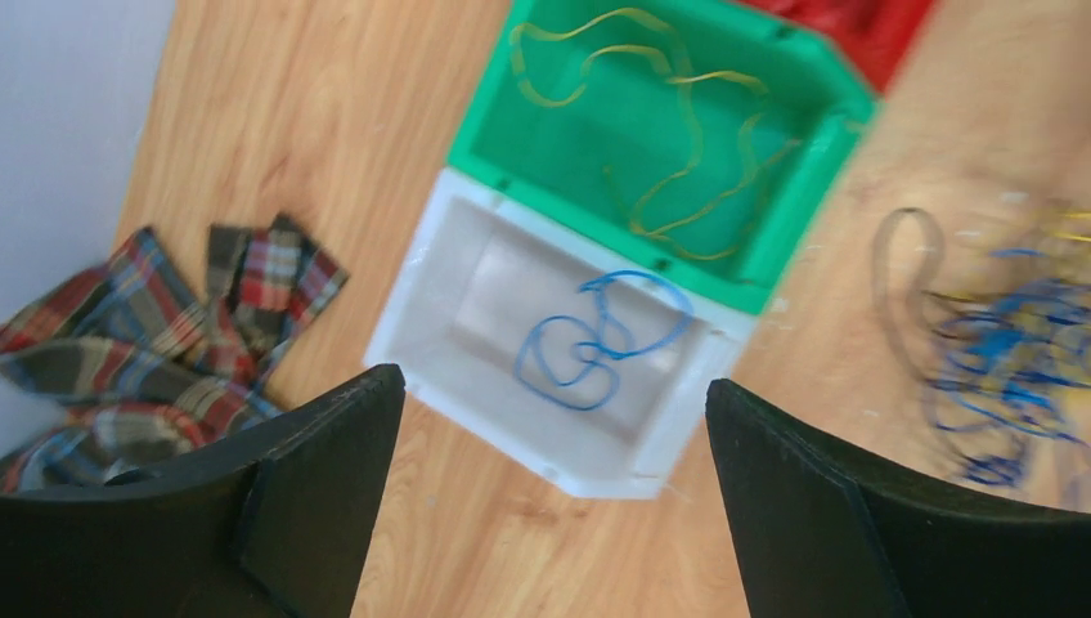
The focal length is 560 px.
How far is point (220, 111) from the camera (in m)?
0.419
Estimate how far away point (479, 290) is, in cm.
37.2
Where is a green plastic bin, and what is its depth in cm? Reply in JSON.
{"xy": [574, 157], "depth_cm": 34.3}
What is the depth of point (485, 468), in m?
0.387
